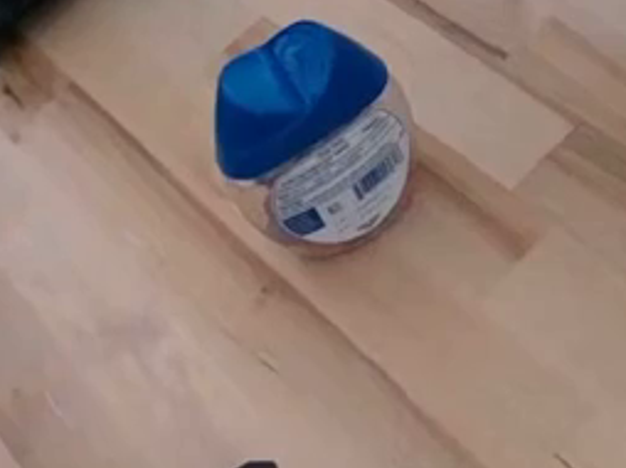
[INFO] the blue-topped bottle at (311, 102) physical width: 7.4 cm
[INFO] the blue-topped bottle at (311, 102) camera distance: 27.2 cm
